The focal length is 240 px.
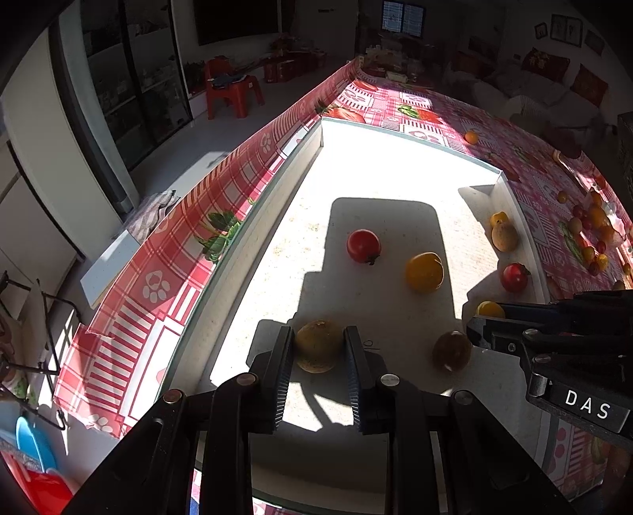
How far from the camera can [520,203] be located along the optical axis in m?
0.222

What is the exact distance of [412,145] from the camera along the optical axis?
215 millimetres

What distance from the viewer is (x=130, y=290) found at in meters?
0.096

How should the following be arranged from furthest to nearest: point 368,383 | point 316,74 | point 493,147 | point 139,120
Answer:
point 316,74 → point 139,120 → point 493,147 → point 368,383

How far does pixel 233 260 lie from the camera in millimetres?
130

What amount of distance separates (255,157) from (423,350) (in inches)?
7.37

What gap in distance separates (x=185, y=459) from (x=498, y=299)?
20.1cm

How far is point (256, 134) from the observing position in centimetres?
16.7

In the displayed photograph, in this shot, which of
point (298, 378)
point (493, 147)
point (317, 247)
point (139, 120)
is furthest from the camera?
point (139, 120)

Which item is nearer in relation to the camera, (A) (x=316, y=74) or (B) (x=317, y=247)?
(B) (x=317, y=247)

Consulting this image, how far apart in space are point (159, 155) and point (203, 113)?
659 mm

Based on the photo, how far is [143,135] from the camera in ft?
3.803

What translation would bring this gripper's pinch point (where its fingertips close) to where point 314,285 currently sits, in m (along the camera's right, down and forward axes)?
(-0.002, -0.025, 0.019)

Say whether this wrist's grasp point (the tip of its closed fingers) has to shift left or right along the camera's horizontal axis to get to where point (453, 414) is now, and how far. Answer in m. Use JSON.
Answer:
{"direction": "right", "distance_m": 0.041}

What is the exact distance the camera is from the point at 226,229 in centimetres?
16.0

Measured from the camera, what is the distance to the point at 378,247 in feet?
0.489

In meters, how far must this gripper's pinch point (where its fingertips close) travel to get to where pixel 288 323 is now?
0.018

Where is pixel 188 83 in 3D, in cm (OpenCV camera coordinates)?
(-103.9, -148.9, 131.2)

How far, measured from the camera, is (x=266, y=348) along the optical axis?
0.127 metres

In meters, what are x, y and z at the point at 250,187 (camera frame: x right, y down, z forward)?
(-0.054, -0.065, 0.179)

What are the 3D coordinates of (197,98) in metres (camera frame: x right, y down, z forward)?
(-1.013, -1.438, 1.481)

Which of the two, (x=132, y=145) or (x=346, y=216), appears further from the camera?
(x=132, y=145)

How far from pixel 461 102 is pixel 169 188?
1.356m

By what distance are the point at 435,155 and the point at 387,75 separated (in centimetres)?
165.0

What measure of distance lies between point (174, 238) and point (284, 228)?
7.9 centimetres

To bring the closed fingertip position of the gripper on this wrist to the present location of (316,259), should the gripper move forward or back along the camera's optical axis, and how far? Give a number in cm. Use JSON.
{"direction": "forward", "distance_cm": 3.0}

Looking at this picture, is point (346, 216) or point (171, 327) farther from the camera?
point (346, 216)
